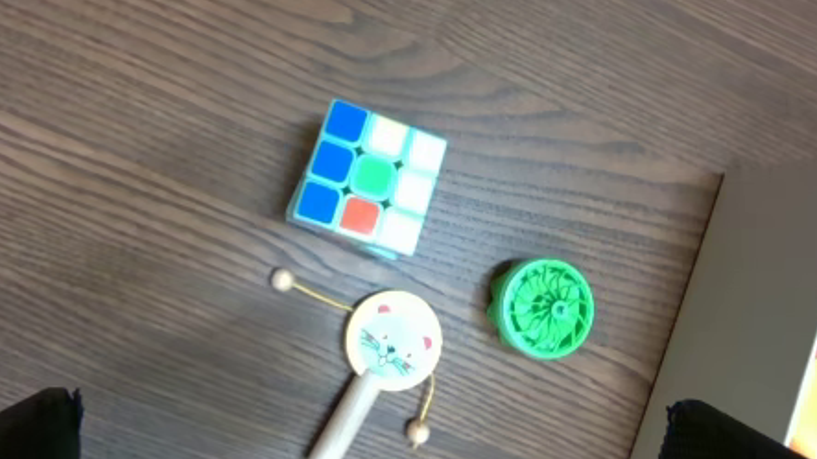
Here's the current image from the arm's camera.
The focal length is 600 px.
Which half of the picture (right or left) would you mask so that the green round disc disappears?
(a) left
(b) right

b

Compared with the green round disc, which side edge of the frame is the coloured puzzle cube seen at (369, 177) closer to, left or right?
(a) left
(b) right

a

